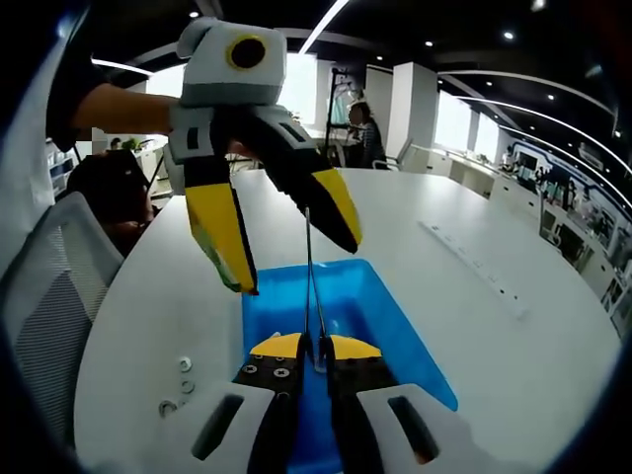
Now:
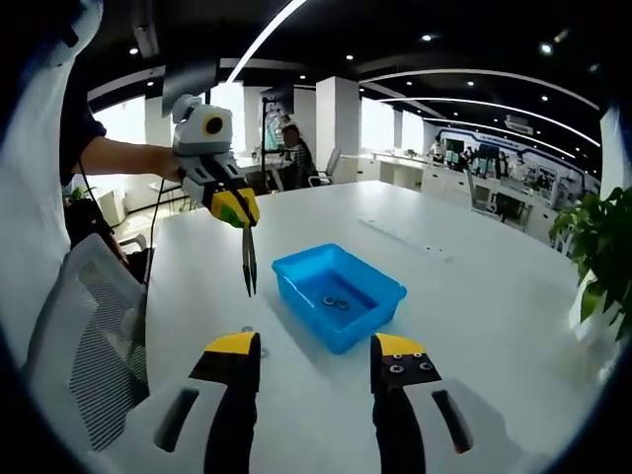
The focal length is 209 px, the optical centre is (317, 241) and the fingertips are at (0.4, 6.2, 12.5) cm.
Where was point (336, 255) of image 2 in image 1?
[365, 279]
